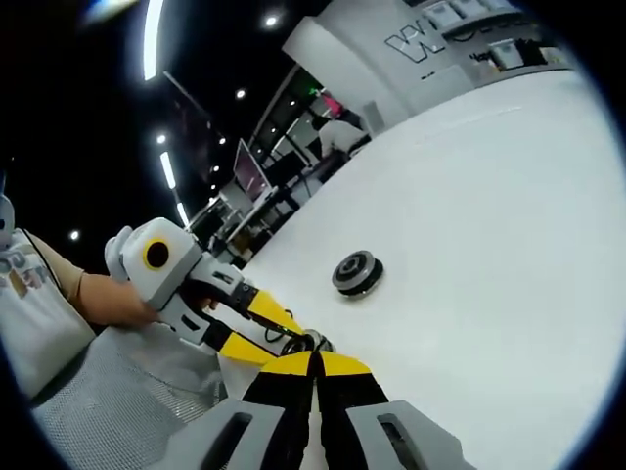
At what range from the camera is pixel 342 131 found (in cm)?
191.8

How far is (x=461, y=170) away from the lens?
187 millimetres

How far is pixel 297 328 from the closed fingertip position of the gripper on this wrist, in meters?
0.022

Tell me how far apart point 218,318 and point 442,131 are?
0.645 m

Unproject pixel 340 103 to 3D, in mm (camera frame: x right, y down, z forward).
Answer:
(304, -1744, 2018)

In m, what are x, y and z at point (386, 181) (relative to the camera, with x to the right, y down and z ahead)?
(0.124, -0.117, 0.330)

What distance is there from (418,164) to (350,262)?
24.2 centimetres

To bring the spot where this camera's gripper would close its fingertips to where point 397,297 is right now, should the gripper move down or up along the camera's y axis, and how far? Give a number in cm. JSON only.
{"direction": "up", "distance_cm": 2.8}

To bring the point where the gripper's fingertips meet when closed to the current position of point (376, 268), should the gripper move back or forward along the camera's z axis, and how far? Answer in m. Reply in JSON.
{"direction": "forward", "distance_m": 0.031}

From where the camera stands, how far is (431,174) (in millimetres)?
234

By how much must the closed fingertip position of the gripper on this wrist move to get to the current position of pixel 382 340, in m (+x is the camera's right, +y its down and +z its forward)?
(0.038, -0.004, -0.010)

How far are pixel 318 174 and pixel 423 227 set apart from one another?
79.15 inches

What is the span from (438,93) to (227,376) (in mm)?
2522

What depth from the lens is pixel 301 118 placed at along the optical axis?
3339mm

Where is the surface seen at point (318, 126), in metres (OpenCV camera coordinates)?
(0.033, -1.409, 2.090)

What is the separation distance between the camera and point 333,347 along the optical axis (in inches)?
5.42

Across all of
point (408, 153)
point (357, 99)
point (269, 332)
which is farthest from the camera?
point (357, 99)

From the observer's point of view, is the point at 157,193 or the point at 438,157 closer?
the point at 438,157

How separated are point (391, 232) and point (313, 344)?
0.136 metres

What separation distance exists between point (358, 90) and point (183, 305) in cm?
249.5

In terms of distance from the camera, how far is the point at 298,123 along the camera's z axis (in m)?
3.459

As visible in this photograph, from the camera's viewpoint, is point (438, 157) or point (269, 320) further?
point (438, 157)

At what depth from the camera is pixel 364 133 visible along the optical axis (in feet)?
6.253

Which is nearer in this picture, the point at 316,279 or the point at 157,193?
the point at 316,279

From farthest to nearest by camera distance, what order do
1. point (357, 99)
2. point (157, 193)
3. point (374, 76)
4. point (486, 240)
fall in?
point (157, 193)
point (357, 99)
point (374, 76)
point (486, 240)

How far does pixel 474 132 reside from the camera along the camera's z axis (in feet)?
0.744

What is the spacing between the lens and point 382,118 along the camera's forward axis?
6.098 ft
